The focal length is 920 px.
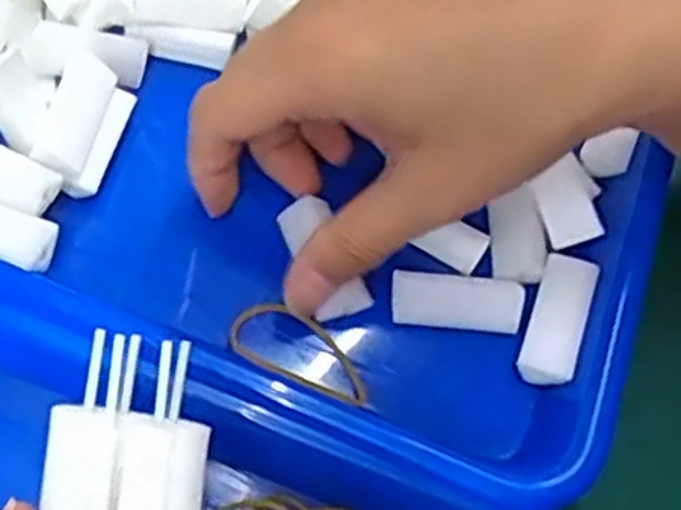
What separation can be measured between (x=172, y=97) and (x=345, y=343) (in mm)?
128

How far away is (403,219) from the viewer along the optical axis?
30.6cm

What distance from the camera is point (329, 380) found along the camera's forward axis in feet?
1.080

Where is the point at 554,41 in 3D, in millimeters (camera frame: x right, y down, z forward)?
(63, -63, 276)

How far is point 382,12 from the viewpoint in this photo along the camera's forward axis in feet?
0.922

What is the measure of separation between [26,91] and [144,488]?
0.183 metres

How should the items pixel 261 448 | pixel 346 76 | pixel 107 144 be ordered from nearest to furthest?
1. pixel 346 76
2. pixel 261 448
3. pixel 107 144

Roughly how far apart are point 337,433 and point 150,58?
17.3cm

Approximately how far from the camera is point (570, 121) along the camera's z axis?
287 mm

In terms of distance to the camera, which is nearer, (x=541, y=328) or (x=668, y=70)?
(x=668, y=70)

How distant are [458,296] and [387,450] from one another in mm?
70

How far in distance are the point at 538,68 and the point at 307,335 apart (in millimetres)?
126

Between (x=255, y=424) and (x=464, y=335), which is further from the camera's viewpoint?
(x=464, y=335)

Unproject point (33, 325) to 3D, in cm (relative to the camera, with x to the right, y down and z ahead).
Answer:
(-10.4, 2.4, 30.5)

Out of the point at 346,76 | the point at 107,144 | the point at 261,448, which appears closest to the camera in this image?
the point at 346,76

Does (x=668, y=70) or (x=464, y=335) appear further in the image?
(x=464, y=335)

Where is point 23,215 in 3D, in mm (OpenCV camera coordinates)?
(-113, -14, 317)

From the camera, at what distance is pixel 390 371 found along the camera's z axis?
0.337 meters

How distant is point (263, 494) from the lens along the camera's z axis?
0.322m

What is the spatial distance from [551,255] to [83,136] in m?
0.180

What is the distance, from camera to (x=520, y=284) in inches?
13.81

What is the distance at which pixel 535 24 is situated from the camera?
0.902ft

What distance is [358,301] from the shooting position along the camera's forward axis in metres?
0.346
